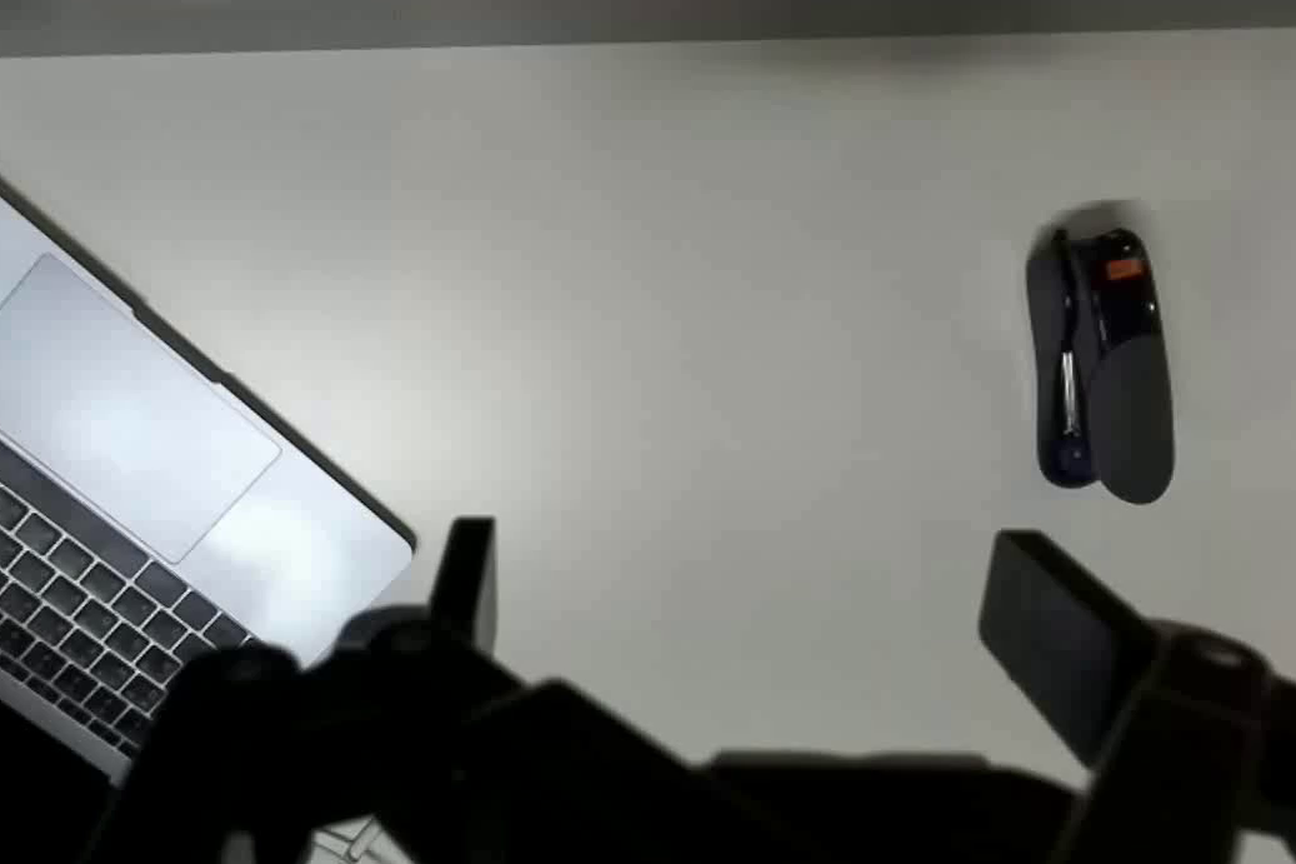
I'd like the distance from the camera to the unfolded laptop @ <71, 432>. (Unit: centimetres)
I'd estimate 44 cm.
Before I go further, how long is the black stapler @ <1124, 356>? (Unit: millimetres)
Approximately 137 mm.
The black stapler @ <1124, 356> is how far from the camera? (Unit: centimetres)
About 41 cm.
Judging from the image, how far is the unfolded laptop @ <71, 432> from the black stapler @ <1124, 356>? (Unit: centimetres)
Estimated: 49 cm.
